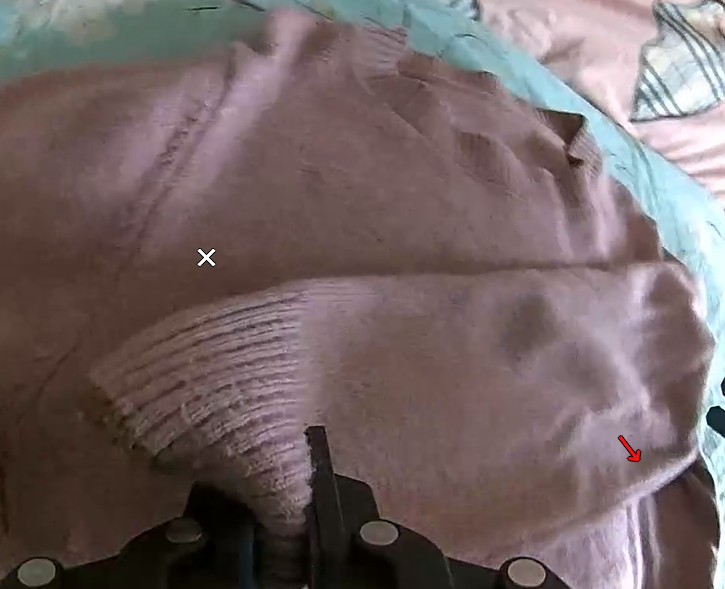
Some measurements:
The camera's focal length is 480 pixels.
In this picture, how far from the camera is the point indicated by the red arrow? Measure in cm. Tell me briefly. About 28cm.
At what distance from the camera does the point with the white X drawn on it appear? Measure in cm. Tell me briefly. The point with the white X drawn on it sits about 19cm away.
